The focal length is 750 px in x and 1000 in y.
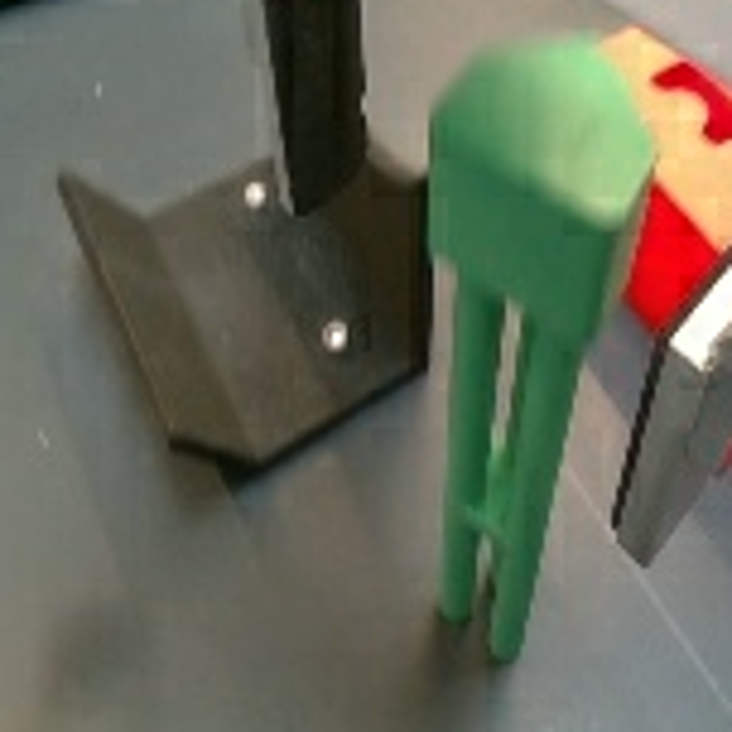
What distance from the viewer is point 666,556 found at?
259 mm

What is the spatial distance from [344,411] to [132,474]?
0.266 ft

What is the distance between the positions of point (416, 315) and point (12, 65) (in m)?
0.265

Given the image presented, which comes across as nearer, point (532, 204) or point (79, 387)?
point (532, 204)

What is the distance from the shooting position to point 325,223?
1.126 feet

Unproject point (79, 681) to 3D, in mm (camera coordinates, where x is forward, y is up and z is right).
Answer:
(248, -78, -93)

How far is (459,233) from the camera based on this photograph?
151mm

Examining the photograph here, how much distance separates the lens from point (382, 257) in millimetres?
299

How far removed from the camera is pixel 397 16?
438mm

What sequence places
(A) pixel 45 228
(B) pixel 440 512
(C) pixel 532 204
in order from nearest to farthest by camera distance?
(C) pixel 532 204
(B) pixel 440 512
(A) pixel 45 228

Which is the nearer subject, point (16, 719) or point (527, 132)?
point (527, 132)

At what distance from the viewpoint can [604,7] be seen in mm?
440

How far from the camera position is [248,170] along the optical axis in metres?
0.364

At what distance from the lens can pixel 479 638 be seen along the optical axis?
0.813ft

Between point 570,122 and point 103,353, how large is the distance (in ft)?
0.764

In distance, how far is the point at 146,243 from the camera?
333mm

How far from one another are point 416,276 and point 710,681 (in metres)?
0.147

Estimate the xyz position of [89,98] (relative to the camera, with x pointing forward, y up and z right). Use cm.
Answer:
(40.7, 10.1, -14.0)

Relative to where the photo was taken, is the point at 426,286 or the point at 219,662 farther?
the point at 426,286

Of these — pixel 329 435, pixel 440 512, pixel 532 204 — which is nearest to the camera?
pixel 532 204

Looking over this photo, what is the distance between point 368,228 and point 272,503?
8.9 centimetres

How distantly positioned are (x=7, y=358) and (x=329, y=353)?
13.2cm

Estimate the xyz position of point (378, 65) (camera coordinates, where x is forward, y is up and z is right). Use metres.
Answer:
(0.416, 0.120, 0.008)
